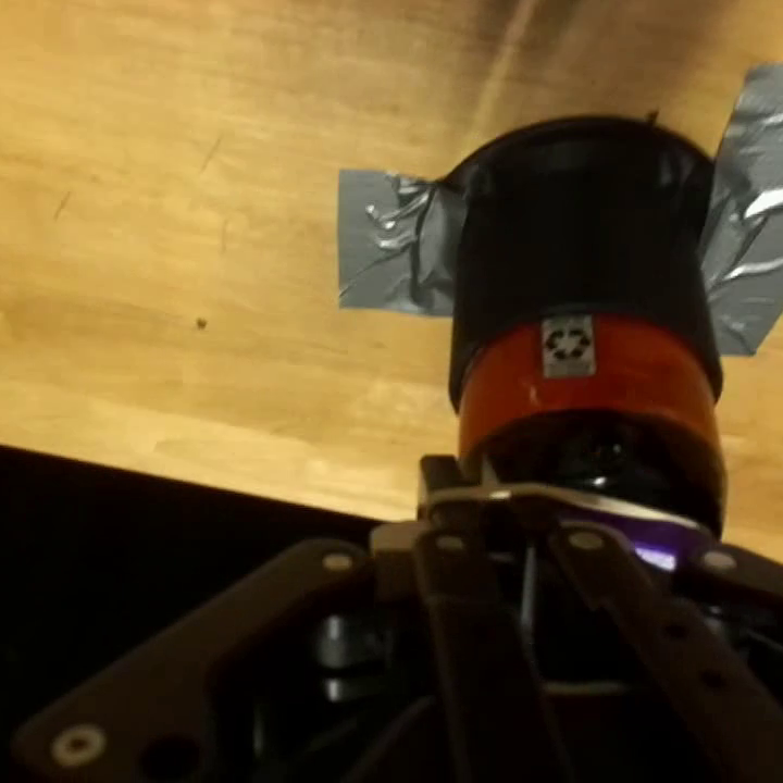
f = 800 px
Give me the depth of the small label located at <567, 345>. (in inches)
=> 8.5 inches.
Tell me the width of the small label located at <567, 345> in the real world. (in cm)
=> 1.4 centimeters.
